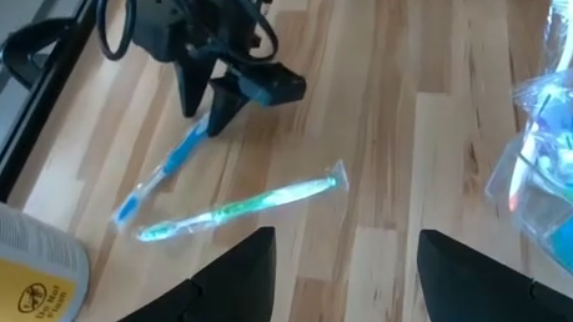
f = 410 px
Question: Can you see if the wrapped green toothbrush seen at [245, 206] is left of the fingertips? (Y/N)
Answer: Y

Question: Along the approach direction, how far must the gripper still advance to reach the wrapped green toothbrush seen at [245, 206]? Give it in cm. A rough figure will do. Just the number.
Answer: 25

